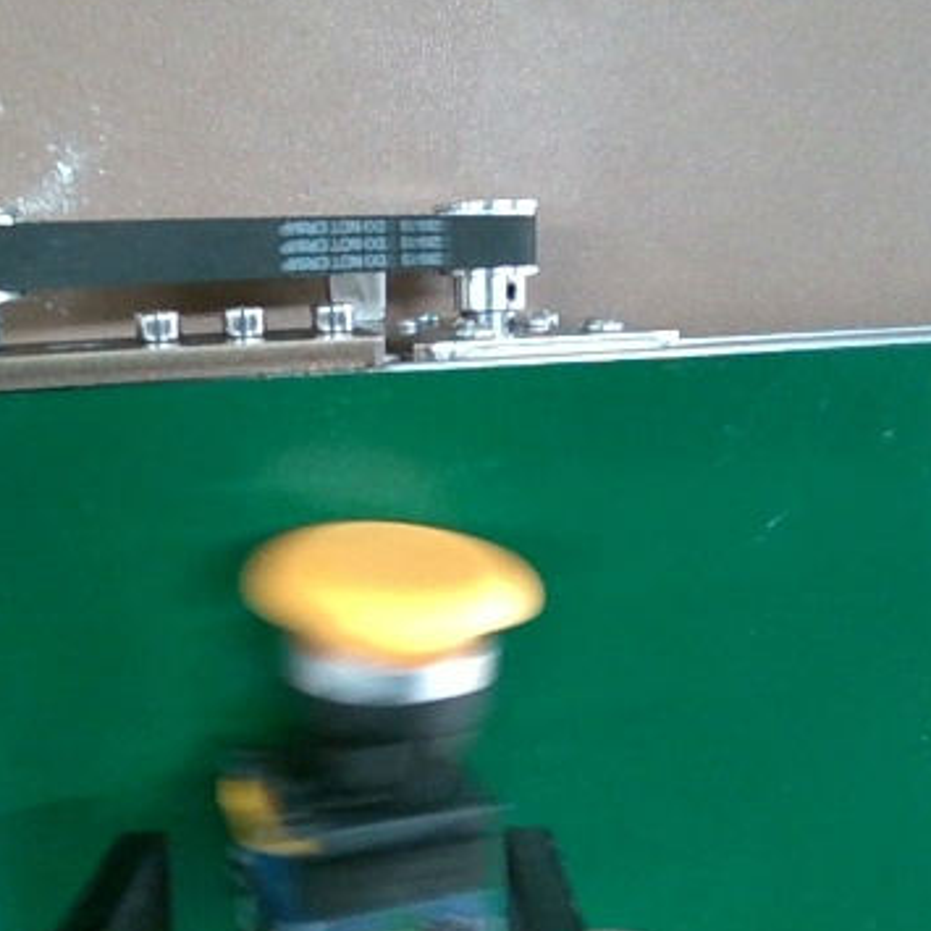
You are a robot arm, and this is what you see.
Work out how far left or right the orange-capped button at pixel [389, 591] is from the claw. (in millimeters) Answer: 8 millimeters right, more or less.
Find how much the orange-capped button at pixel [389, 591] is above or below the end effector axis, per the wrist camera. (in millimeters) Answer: Offset is 48 millimeters up.
